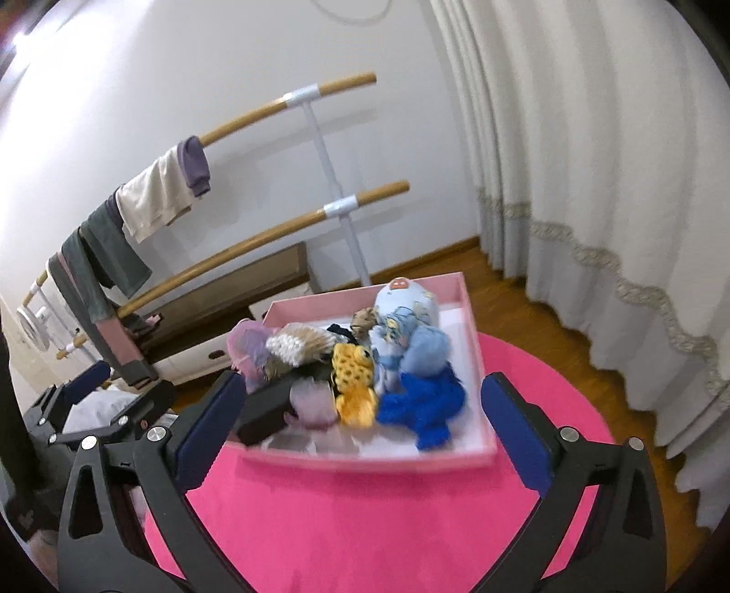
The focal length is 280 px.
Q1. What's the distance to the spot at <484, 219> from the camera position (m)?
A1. That's 1.391 metres.

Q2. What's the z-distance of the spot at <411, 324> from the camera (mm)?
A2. It's about 284 millimetres away.

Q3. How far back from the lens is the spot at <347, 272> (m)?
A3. It's about 1.617 metres away.

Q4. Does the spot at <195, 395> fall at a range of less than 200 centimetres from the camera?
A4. Yep.

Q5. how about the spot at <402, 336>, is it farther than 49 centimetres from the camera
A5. Nope.

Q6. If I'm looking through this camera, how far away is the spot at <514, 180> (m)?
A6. The spot at <514, 180> sits about 0.995 metres away.

